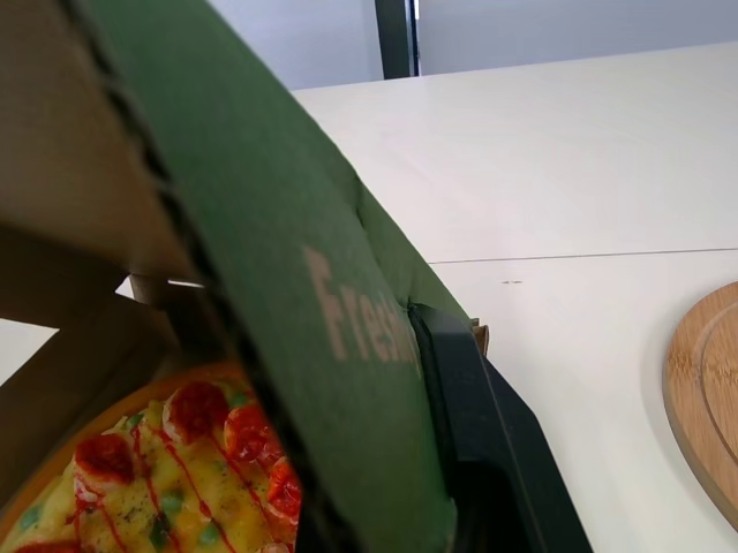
What's the 3D distance the spot at pixel (567,346) to the spot at pixel (276,509)? (Unit: cm) Just the number. -> 16.9
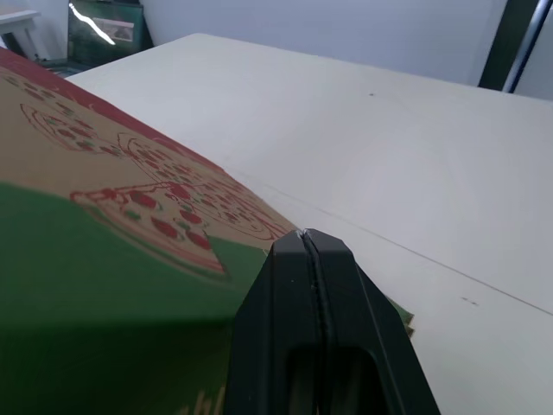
What's the 3D distance the spot at pixel (59,129) to the spot at pixel (301,181)? (Unit: cm) Just the number. -> 27.2
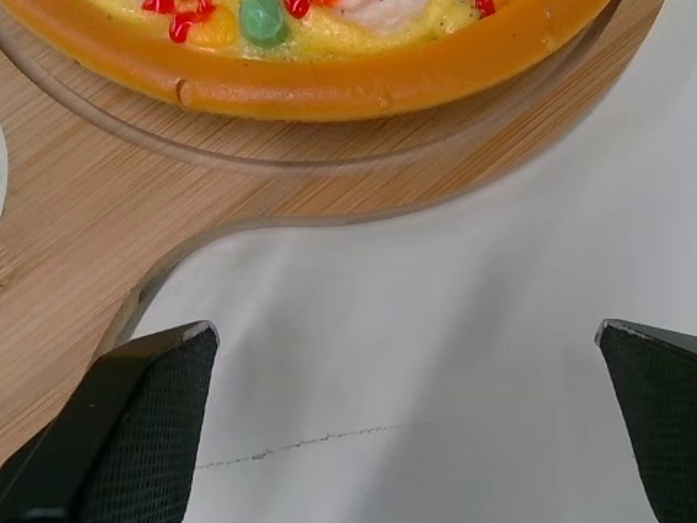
What's the 3D distance the spot at pixel (158,499) to the spot at pixel (71,132)? (Unit: cm) Just the number. -> 9.1
